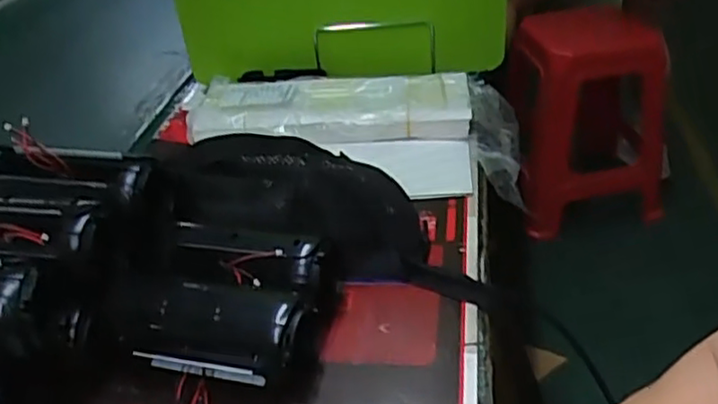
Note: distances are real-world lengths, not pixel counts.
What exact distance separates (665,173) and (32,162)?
67.20 inches

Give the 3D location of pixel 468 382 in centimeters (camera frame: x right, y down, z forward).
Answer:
(7.5, 12.3, 45.5)

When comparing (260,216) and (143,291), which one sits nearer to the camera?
(143,291)

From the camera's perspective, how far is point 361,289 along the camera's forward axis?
1.774ft

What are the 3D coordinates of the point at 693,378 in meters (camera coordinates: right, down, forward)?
(0.189, 0.100, 0.380)

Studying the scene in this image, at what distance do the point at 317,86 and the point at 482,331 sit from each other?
0.405 metres

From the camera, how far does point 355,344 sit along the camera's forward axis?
0.497 metres

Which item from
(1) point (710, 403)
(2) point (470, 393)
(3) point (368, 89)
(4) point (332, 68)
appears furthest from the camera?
(4) point (332, 68)

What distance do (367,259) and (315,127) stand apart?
0.222 m

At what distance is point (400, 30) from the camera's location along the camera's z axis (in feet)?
2.738

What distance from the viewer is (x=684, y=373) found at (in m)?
0.389

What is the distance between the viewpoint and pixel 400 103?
0.727 m

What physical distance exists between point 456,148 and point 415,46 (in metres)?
0.231

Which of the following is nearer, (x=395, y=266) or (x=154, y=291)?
(x=154, y=291)

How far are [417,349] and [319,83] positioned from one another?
40.8cm

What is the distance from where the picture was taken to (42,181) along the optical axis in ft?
1.697

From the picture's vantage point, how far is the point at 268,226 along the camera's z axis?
1.918ft

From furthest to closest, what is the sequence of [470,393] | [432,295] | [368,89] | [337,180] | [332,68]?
[332,68], [368,89], [337,180], [432,295], [470,393]

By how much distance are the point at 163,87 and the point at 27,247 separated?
56.1cm

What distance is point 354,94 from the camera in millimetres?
755

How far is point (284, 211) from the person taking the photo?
22.47 inches

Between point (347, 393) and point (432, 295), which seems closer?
point (347, 393)

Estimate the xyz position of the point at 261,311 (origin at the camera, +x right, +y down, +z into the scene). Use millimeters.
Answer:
(-65, 74, 450)
